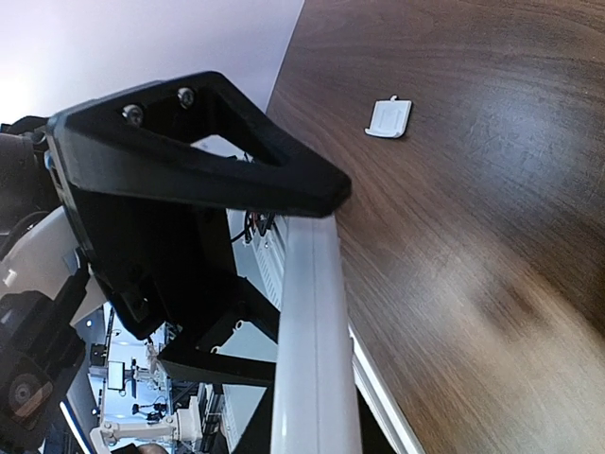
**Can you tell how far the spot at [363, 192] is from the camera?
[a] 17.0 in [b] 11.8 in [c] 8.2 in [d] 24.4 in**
[b] 11.8 in

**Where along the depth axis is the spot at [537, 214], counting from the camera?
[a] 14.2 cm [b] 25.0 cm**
[a] 14.2 cm

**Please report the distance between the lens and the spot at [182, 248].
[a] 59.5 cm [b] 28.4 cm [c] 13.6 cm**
[c] 13.6 cm

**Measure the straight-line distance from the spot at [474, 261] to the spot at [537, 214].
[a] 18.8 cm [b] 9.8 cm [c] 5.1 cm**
[c] 5.1 cm

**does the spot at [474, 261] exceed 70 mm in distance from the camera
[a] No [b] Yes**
[b] Yes

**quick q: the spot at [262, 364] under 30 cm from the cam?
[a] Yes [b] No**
[a] Yes

